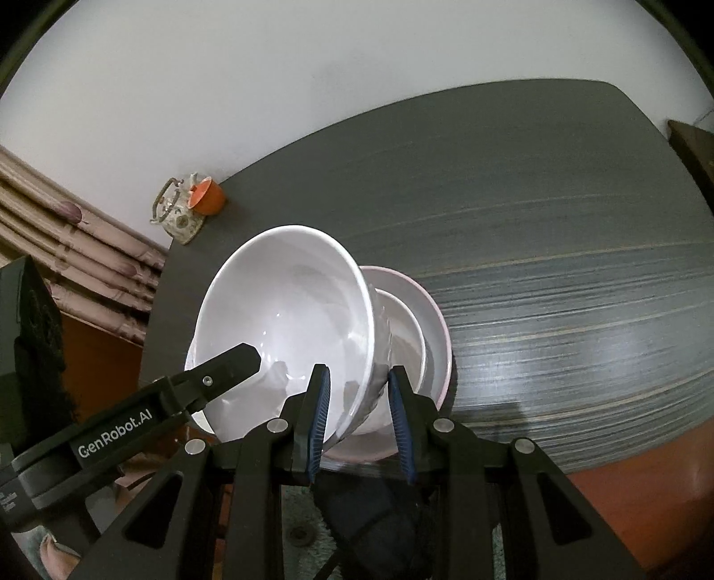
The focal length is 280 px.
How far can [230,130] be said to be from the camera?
467 millimetres

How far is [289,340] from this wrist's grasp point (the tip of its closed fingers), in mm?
65

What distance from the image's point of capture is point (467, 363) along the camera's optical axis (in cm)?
22.6

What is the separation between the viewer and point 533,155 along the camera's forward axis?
10.32 inches

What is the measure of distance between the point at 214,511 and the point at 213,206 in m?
0.611

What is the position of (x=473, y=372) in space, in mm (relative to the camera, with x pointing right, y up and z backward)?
(101, -60, -221)

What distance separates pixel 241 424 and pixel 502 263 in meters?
0.261

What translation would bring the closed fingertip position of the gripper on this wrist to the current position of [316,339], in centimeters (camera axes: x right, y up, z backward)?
(-2.8, 1.4, -4.0)

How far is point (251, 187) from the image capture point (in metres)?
0.517

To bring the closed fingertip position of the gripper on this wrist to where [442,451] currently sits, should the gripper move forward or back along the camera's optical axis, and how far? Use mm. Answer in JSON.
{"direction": "back", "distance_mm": 61}

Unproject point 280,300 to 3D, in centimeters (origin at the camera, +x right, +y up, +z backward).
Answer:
(-5.0, 0.2, -16.9)

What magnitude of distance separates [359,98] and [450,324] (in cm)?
44.9

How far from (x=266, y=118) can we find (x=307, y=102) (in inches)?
3.87

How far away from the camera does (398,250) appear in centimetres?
30.3

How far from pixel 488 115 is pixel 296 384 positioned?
446 millimetres

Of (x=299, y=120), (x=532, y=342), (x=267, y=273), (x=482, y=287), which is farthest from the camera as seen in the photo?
(x=299, y=120)

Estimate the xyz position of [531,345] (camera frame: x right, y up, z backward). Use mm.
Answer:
(154, -37, -207)

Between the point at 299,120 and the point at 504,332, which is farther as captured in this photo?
the point at 299,120

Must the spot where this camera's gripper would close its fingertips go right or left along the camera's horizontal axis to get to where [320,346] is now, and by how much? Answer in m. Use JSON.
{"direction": "left", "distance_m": 0.025}

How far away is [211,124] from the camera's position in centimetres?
44.3

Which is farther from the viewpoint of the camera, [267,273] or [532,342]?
[532,342]

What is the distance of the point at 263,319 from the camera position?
0.173 metres

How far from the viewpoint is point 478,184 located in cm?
28.6

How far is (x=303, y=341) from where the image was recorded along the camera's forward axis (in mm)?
171

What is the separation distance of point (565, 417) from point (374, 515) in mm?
204

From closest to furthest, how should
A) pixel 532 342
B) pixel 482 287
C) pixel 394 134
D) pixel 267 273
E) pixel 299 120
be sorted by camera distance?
pixel 267 273
pixel 532 342
pixel 482 287
pixel 394 134
pixel 299 120
